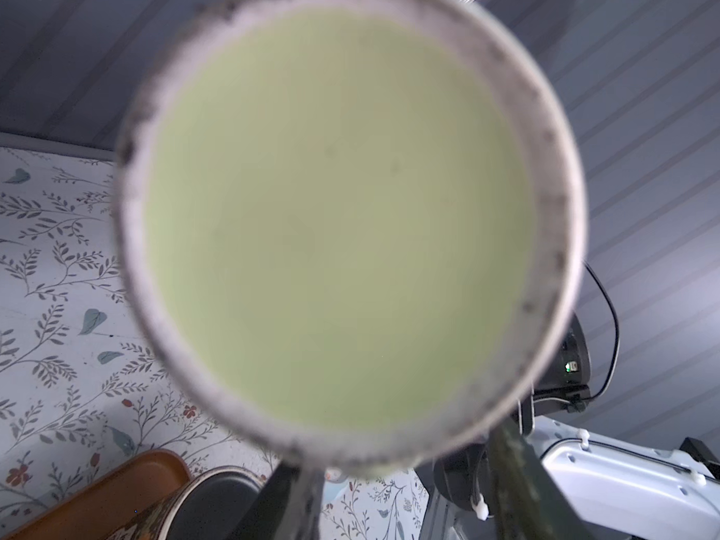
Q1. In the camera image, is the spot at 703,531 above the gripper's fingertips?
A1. No.

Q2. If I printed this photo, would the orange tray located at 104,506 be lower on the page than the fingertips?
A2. Yes.

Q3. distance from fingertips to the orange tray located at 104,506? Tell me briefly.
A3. Distance is 35.6 cm.

